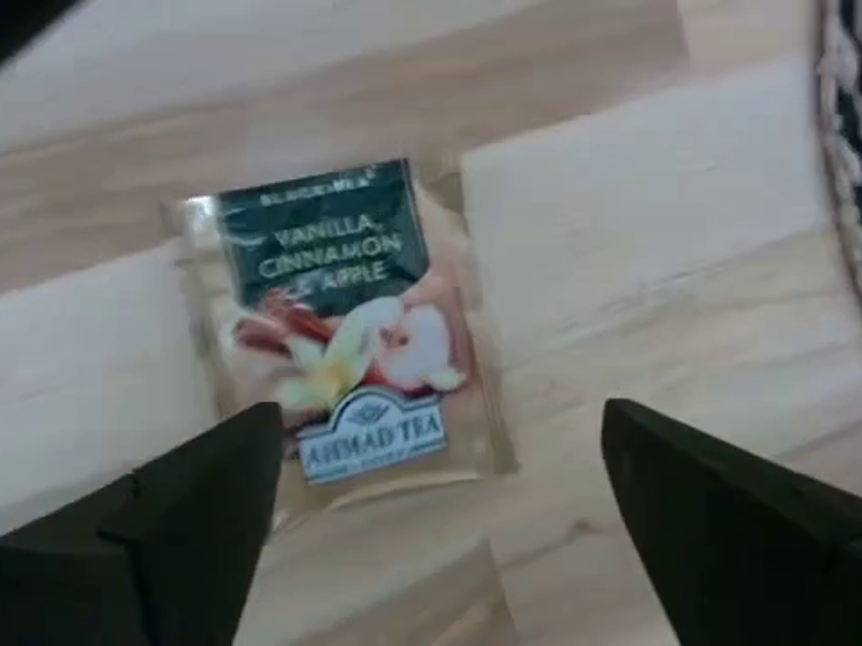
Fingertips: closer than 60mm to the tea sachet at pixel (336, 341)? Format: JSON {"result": true}
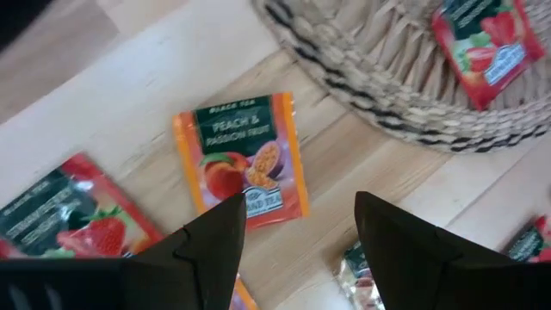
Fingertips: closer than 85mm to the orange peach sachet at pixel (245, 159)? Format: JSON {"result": true}
